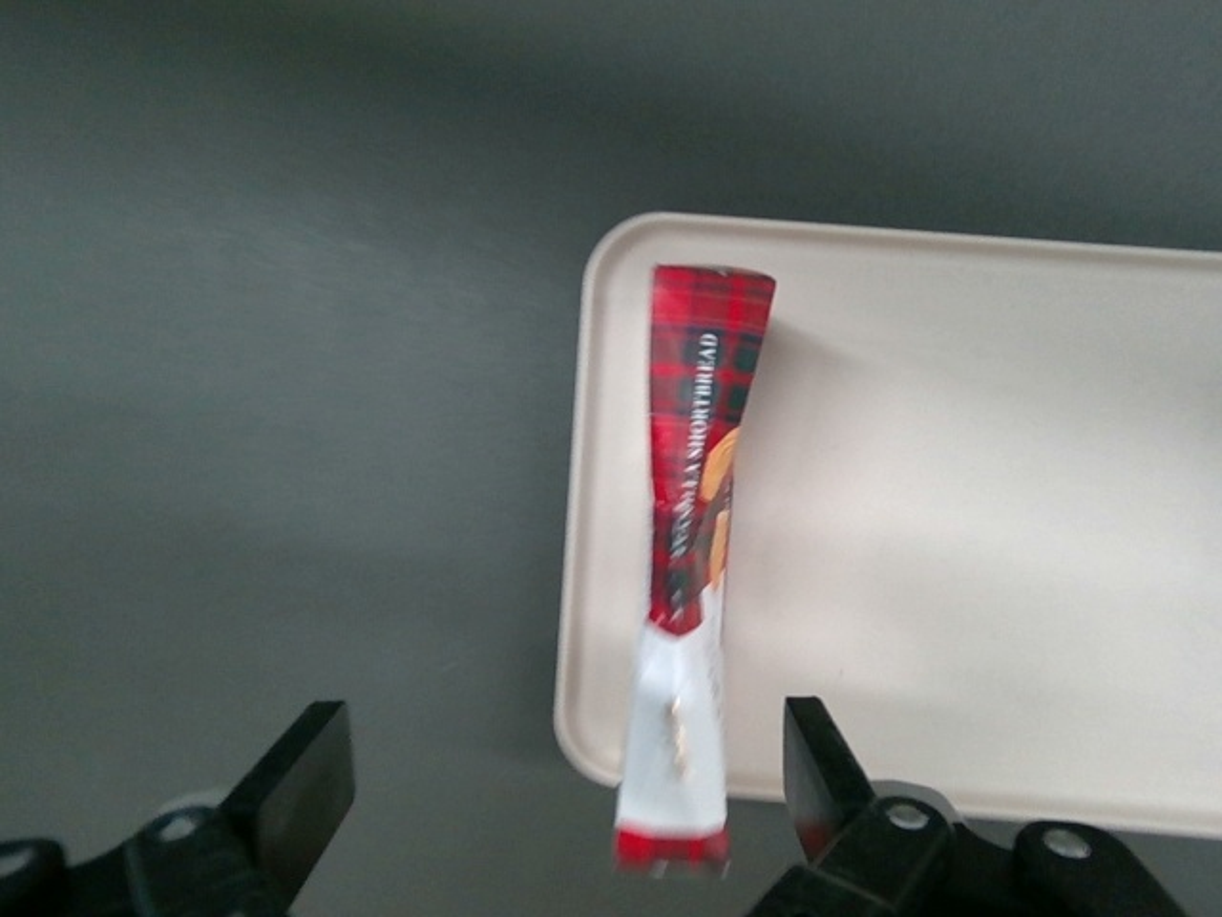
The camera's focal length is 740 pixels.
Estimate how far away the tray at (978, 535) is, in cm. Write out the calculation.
True size: about 25.4 cm
Edges: (886, 776), (926, 233)
Size in pixels = sqrt((926 - 886)^2 + (776 - 233)^2) = 544 px
Depth = focal length * true size / size in pixels = 740 * 25.4 / 544 = 34.6 cm
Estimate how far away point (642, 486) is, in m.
0.347
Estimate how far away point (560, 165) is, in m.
0.335
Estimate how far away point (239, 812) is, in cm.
11.3
